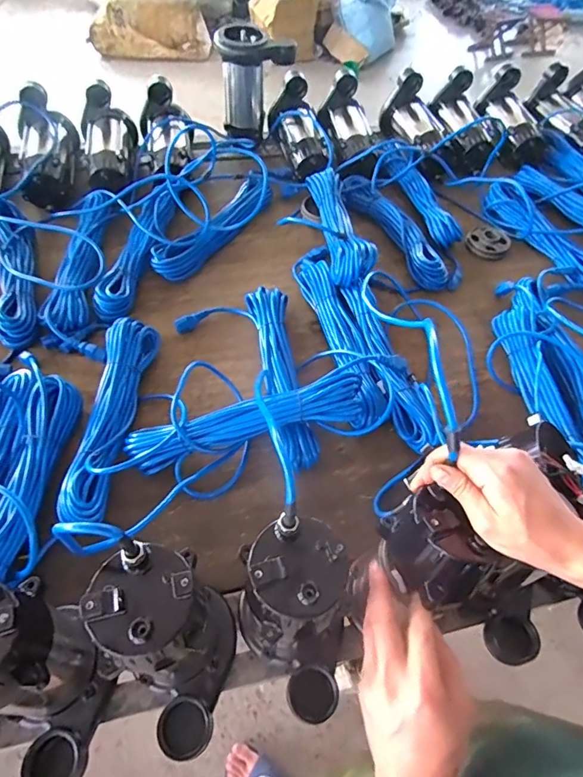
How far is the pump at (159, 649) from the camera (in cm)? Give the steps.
Endpoints: (101, 564), (211, 737)
Actual span ≈ 19.2 cm
Span in the image = sqrt((211 - 101)^2 + (737 - 564)^2) = 205 px
Focal length ≈ 470 px
Distance from the camera = focal length * actual span / span in the image = 470 * 19.2 / 205 = 44.0 cm
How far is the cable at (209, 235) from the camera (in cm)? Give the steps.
Endpoints: (156, 273), (271, 190)
Actual span ≈ 28.9 cm
Span in the image = sqrt((271 - 156)^2 + (273 - 190)^2) = 142 px
Distance from the camera = focal length * actual span / span in the image = 470 * 28.9 / 142 = 95.7 cm
